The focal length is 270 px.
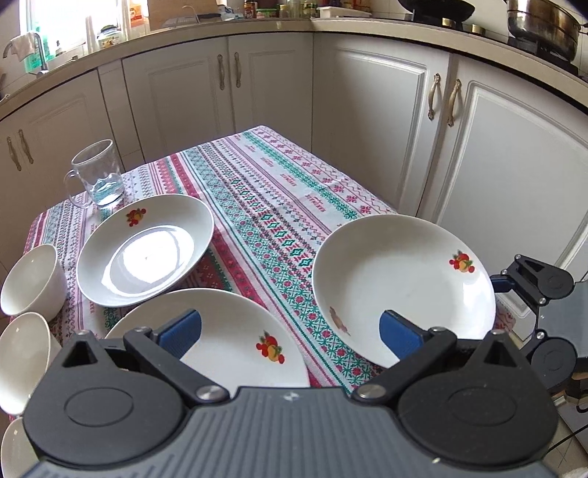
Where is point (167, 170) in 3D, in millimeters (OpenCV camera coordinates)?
(-229, -145, 458)

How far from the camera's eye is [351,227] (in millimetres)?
280

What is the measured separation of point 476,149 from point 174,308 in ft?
2.556

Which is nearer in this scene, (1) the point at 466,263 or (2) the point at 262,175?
(1) the point at 466,263

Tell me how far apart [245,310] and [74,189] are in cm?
98.8

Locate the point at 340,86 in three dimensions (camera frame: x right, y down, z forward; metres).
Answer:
(0.194, -0.630, 0.921)

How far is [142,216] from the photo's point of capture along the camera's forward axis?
13.28 inches

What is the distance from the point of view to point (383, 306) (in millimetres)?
245

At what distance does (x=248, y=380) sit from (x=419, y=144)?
0.814 metres

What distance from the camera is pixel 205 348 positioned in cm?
21.8

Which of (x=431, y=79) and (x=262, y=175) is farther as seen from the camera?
(x=431, y=79)

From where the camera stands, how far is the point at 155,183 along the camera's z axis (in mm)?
425

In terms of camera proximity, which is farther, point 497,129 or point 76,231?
point 497,129

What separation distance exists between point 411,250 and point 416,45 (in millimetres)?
679

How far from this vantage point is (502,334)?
0.075 m

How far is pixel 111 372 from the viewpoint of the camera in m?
0.060

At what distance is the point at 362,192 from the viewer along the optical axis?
381 millimetres

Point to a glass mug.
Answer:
(97, 174)
